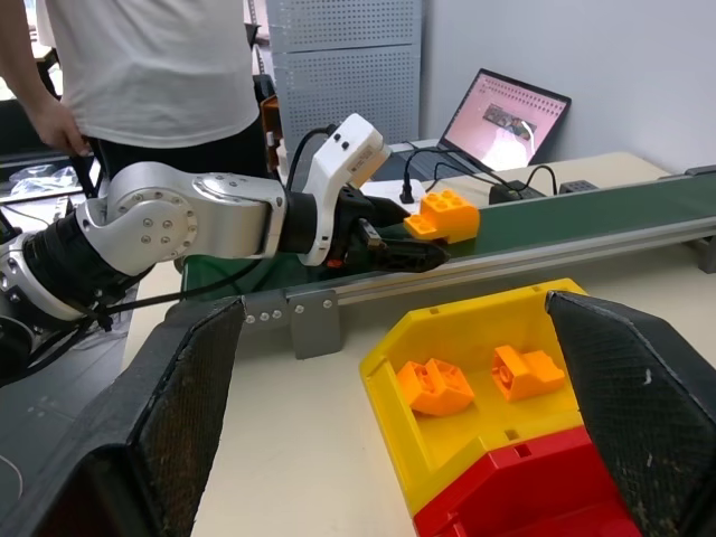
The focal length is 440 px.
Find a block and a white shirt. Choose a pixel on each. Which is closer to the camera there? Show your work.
Block: pixel (449, 218), depth ≈ 38.5 cm
White shirt: pixel (158, 69), depth ≈ 79.2 cm
Comparison: 38.5 < 79.2
Answer: block
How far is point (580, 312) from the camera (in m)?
0.09
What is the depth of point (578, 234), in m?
0.41
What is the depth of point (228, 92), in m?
0.85
